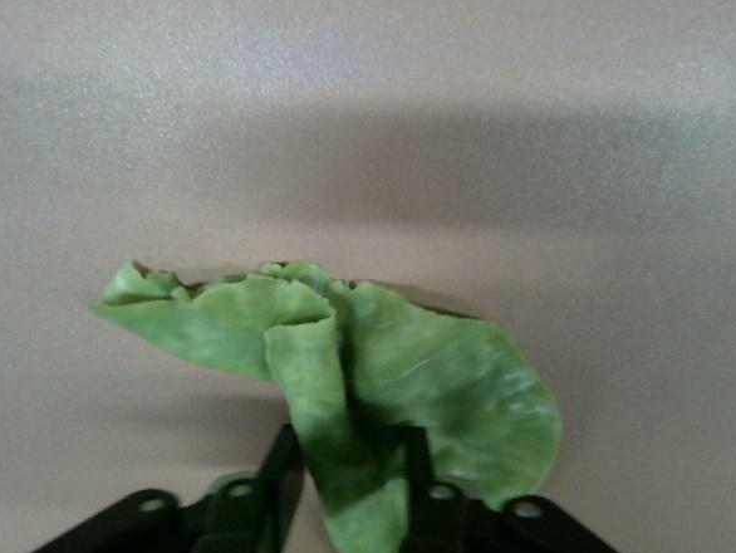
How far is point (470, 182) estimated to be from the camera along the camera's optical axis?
0.458ft

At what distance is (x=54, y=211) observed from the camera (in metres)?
0.142

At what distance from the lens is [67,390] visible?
15.9 cm

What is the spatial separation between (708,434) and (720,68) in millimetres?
120

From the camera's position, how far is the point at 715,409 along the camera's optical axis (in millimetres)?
162

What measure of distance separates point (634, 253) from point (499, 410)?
0.208 ft

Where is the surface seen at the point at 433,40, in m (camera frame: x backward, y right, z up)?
(-0.129, 0.017, 0.062)

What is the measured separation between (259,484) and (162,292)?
0.063m

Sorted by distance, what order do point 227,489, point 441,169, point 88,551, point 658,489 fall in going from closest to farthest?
point 88,551 < point 227,489 < point 441,169 < point 658,489

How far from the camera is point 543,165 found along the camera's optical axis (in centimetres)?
13.8

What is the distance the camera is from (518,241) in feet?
0.474

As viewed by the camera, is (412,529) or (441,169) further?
(441,169)

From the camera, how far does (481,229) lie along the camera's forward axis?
14.3 centimetres

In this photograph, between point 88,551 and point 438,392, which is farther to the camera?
point 438,392

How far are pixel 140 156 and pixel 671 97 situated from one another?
14.9cm

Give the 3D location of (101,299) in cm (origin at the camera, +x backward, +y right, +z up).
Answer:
(-15.0, -8.1, -0.7)

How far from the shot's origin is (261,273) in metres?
0.144

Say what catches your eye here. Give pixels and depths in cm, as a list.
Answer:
- lettuce (391, 367): 14.0 cm
